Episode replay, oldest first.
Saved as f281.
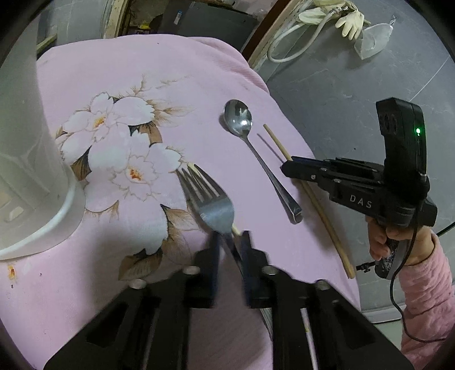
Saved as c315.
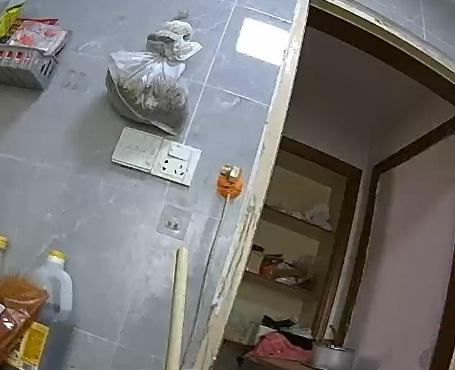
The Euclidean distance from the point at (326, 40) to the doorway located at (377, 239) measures 1034 mm.
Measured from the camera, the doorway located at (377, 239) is 1923 mm away.
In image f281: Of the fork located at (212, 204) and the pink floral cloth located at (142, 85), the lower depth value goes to the fork.
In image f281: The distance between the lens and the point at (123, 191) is 109 mm.
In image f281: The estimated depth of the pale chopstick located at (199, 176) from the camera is 143 mm.
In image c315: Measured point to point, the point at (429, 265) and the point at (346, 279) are 697 mm apart.
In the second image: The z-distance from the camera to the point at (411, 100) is 1852 mm.
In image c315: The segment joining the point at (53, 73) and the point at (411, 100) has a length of 1740 mm.
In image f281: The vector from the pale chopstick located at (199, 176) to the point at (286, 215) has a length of 95 mm.
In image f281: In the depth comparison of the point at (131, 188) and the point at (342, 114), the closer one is the point at (131, 188).
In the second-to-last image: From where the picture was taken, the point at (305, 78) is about 648 mm away.
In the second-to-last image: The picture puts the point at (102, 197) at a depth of 100 mm.
